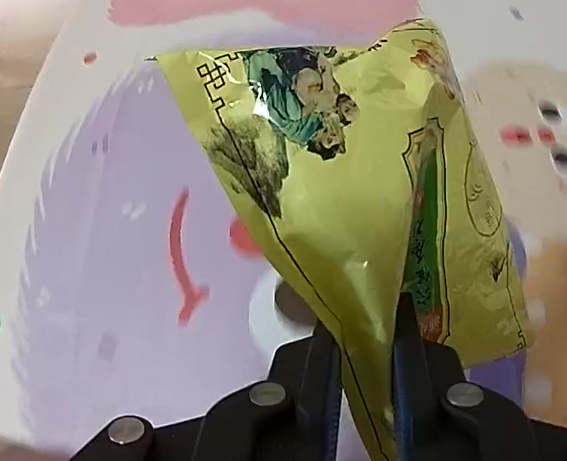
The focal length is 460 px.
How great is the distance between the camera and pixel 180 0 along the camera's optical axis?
41.3cm

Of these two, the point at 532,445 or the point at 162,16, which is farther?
the point at 162,16

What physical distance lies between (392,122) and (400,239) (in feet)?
0.093

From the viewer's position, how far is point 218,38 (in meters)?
0.380

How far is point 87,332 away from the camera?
266 millimetres

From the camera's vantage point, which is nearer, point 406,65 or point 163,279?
point 406,65

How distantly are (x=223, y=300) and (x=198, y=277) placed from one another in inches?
0.85

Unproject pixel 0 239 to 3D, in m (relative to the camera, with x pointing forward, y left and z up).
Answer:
(0.298, 0.213, -0.012)

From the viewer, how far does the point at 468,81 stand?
343mm

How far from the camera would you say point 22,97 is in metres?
1.377

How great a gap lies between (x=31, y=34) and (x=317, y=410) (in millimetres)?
1972

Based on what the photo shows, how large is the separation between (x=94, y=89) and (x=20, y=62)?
1492 mm

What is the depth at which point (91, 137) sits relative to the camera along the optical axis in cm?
33.6

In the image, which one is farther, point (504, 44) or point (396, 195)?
point (504, 44)

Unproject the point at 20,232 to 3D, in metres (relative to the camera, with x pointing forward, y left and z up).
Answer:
(0.300, 0.195, -0.006)

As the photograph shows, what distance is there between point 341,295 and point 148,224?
0.715 ft

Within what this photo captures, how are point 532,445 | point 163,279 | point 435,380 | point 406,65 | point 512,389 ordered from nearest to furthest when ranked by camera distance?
1. point 532,445
2. point 435,380
3. point 406,65
4. point 512,389
5. point 163,279

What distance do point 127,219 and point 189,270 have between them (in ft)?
0.197

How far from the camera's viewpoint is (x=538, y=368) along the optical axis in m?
0.234

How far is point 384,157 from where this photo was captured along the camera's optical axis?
0.106 metres

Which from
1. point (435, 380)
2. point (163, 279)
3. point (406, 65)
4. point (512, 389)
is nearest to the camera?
point (435, 380)

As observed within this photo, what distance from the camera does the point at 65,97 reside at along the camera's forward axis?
359mm

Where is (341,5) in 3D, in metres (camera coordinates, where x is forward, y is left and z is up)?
(0.396, -0.049, 0.211)
